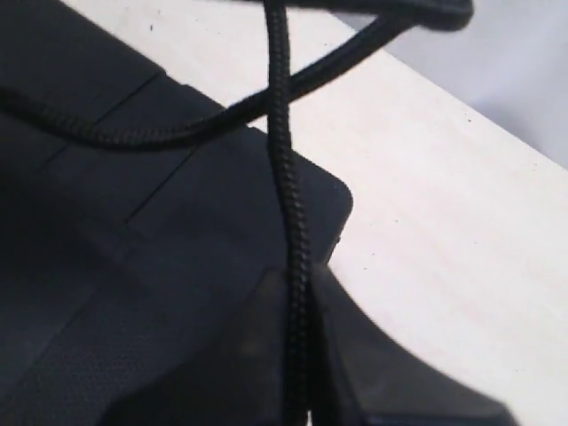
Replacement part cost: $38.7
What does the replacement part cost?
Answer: It costs $38.7.
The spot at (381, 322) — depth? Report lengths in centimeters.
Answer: 24.7 cm
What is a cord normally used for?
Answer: A cord is normally used for tying, fastening or hanging things.
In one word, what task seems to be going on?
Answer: Grasping
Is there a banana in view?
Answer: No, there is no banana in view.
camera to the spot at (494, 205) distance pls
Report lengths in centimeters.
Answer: 33.3 cm
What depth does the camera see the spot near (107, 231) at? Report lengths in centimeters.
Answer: 16.2 cm
